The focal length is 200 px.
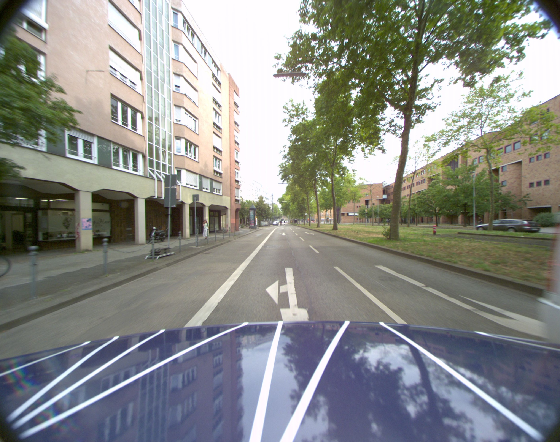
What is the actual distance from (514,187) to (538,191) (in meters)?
5.33

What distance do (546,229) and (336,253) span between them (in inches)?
777

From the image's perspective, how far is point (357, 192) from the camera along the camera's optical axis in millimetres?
49583

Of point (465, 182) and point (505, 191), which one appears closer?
point (465, 182)

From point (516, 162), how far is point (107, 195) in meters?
62.3

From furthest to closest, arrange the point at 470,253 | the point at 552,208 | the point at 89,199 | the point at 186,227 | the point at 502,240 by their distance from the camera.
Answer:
the point at 552,208 → the point at 186,227 → the point at 502,240 → the point at 89,199 → the point at 470,253

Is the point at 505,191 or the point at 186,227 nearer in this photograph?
the point at 186,227

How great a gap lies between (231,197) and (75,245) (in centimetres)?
1701

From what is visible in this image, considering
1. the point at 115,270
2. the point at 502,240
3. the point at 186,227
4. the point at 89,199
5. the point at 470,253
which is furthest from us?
the point at 186,227

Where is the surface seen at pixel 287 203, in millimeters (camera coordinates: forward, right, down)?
(73838, 2543, -7534)

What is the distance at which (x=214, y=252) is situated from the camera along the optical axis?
11442 mm

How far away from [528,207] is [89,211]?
59.4m

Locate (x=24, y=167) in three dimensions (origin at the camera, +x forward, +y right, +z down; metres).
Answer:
(7.93, -10.34, -2.26)

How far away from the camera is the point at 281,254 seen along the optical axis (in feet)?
32.9

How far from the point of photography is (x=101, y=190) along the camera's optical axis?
10.7 metres

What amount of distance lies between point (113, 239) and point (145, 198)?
3.70 meters

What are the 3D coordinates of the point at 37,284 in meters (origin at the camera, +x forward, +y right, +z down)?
(5.37, -6.65, 1.67)

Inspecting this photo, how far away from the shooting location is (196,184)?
1895 centimetres

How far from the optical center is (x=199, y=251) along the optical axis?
36.1 feet

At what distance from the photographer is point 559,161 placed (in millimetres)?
30378

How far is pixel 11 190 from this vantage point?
917 centimetres

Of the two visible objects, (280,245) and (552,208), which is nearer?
(280,245)

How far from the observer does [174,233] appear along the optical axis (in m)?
20.1
